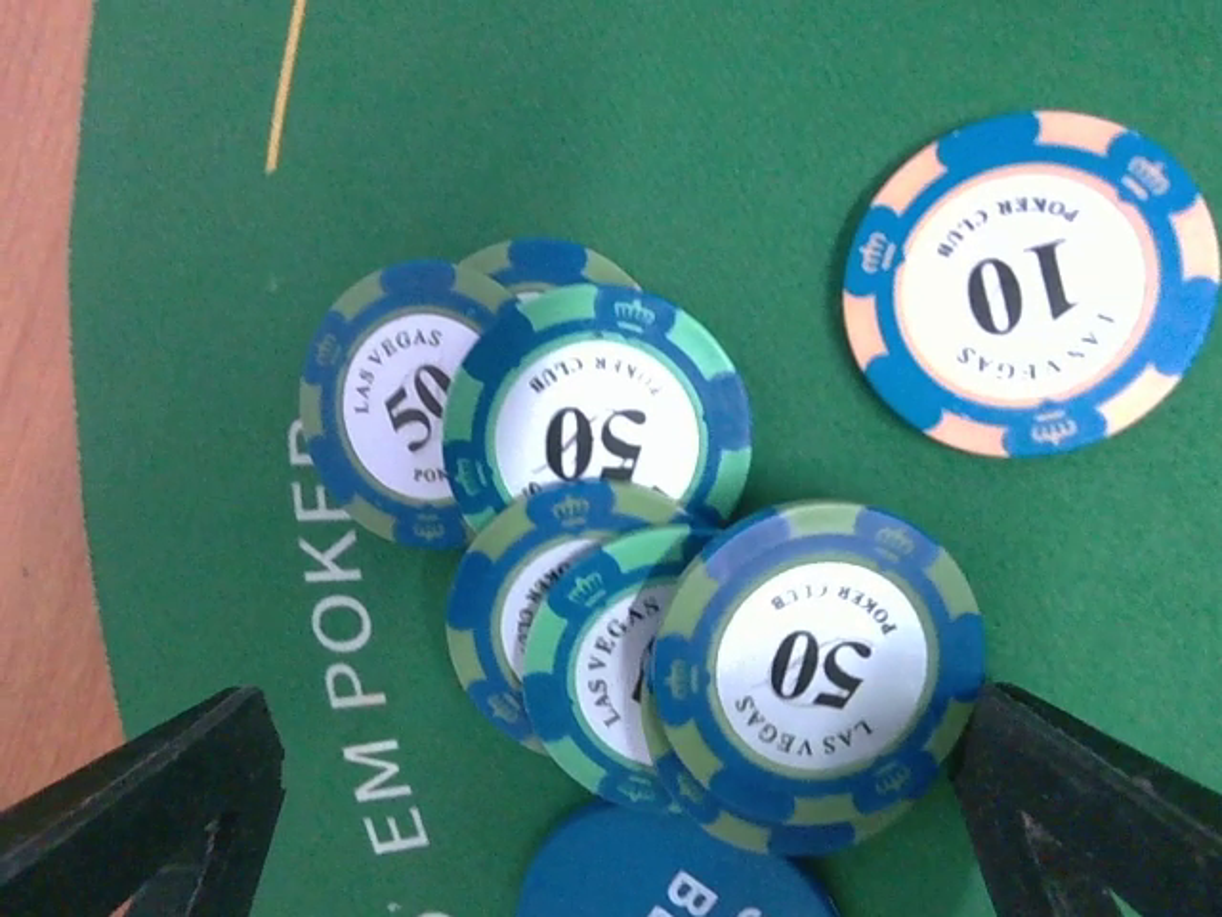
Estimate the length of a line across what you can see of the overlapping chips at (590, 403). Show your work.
True span ≈ 3.9 cm
Edges: (443, 413), (745, 393)
Span in pixels = √((745 - 443)² + (413 - 393)²) = 303 px
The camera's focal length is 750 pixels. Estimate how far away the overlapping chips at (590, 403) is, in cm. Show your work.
Distance = focal length · true span / span in pixels = 750 · 3.9 / 303 = 9.7 cm
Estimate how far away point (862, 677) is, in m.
0.087
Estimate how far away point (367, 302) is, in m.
0.104
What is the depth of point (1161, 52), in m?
0.083
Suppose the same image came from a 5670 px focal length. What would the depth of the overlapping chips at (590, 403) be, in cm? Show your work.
Distance = focal length · true span / span in pixels = 5670 · 3.9 / 303 = 73.0 cm
